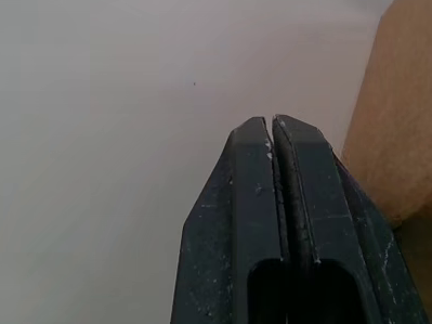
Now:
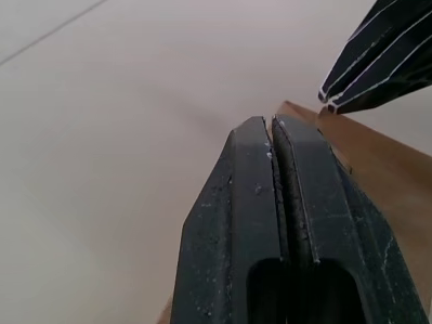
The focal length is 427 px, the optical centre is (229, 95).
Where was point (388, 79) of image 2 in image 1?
moved
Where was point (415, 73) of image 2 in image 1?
moved
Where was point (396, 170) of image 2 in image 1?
moved
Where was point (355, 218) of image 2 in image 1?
on the gripper
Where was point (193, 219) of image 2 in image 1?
on the gripper
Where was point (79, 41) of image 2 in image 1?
out of view
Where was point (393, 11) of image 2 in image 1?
moved
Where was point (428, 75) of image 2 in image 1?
moved
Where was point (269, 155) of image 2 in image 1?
on the gripper
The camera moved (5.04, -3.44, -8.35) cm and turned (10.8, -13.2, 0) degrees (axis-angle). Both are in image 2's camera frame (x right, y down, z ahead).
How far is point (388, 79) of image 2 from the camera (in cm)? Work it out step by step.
Same point in image 1: it moved, so can't triangulate
Depth: about 12.0 cm
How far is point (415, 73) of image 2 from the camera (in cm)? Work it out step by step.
Same point in image 1: it moved, so can't triangulate
Depth: about 12.5 cm
